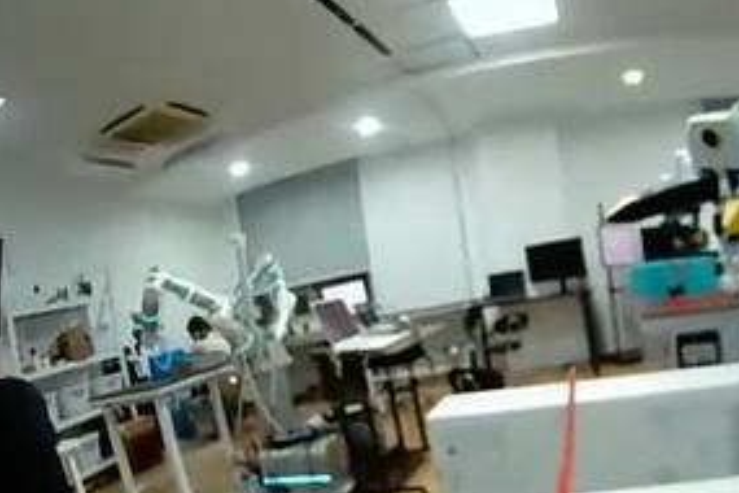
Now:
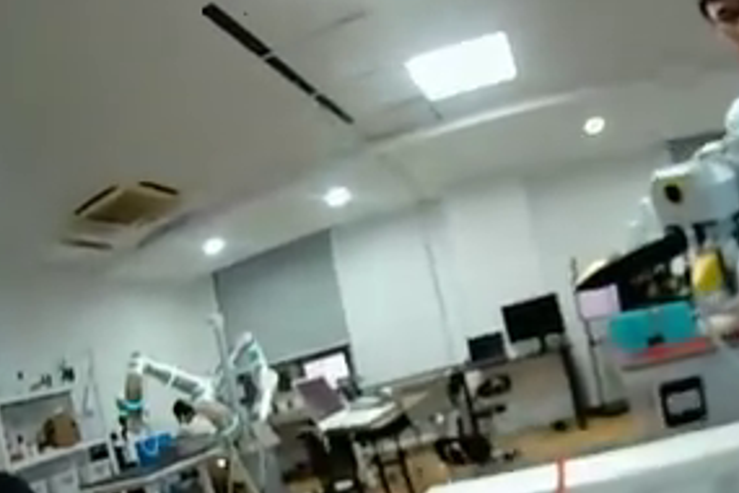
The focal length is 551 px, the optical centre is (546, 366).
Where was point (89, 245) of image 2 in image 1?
[113, 163]
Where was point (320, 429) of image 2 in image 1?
[334, 351]
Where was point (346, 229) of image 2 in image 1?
[374, 159]
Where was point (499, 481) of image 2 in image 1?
[511, 393]
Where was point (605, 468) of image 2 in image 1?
[619, 389]
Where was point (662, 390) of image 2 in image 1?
[679, 340]
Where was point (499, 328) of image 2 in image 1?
[521, 266]
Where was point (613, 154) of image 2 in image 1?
[649, 105]
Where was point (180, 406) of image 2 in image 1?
[195, 322]
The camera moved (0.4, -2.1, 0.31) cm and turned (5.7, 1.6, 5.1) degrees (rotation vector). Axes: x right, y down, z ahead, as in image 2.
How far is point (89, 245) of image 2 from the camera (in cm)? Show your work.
Match in image 1: (113, 163)
Lens distortion: too large to triangulate
Depth by eye ≈ 322.0 cm
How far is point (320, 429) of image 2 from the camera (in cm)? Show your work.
Match in image 1: (334, 351)
Lens distortion: too large to triangulate
Depth by eye ≈ 229.9 cm
